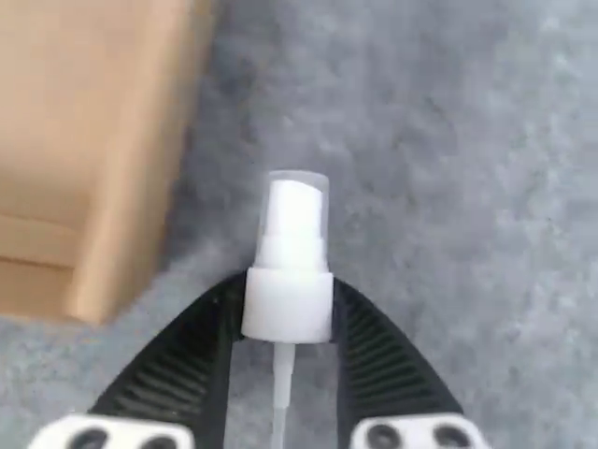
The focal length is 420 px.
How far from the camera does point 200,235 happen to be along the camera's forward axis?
0.141 metres

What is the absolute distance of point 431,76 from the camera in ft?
0.500

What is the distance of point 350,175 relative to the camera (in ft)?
0.484

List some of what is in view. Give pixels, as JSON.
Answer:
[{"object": "brown cardboard box", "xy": [113, 168]}]

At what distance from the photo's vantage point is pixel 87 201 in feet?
0.438

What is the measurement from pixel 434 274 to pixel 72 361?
125 millimetres

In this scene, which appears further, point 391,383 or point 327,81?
point 327,81

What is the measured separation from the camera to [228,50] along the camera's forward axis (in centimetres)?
13.9

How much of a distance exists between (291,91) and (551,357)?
0.451 feet

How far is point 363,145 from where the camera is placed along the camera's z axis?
0.487 ft

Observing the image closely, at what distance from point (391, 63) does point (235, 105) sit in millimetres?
57

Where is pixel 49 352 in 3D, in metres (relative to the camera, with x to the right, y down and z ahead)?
(-0.081, 0.040, 0.133)

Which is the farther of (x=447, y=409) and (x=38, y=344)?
(x=38, y=344)

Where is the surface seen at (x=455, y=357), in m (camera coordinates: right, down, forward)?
(0.054, 0.048, 0.153)

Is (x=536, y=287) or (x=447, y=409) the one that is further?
(x=536, y=287)

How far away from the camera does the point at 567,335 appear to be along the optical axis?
0.161 m

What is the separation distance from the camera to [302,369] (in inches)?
5.83

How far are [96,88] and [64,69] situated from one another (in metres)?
0.011
